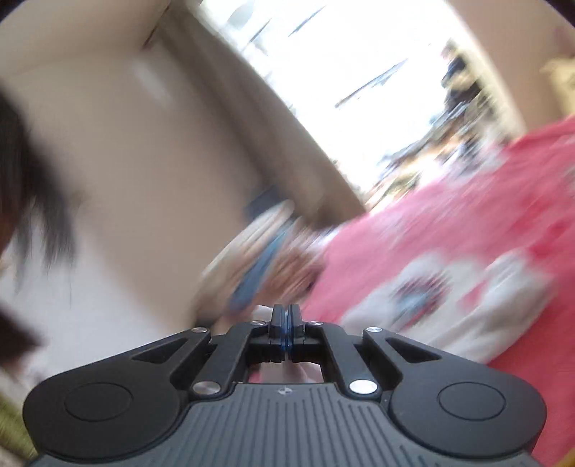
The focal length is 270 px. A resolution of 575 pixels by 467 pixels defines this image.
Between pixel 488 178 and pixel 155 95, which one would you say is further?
pixel 155 95

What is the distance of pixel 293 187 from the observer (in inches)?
75.64

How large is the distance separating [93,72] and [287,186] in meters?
1.79

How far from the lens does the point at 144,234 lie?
1.42 metres

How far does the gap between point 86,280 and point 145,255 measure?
1.267 feet

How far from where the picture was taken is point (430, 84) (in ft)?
7.78

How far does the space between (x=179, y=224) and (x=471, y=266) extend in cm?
156.2

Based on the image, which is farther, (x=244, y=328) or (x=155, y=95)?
(x=155, y=95)

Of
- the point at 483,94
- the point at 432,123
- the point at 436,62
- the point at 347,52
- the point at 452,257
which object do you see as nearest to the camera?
the point at 452,257

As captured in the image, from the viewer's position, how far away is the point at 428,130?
192.3 cm

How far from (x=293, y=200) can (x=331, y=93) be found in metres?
2.04

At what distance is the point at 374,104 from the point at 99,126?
9.700 feet

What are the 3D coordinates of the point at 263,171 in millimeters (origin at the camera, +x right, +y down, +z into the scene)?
(-158, -555, 1903)

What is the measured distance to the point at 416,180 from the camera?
149.2 cm

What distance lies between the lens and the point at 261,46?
8.204 ft

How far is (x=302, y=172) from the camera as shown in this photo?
1.84 meters

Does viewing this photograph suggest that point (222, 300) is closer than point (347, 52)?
Yes

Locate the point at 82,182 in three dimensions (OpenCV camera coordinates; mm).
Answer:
(-1168, -376, 1186)

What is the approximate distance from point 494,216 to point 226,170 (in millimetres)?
1856

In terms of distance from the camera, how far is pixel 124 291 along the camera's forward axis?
1.24 meters

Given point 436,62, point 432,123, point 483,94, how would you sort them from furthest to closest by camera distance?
point 432,123, point 436,62, point 483,94

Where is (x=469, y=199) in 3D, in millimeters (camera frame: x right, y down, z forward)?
(436, -114, 520)

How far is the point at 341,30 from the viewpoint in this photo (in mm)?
2446
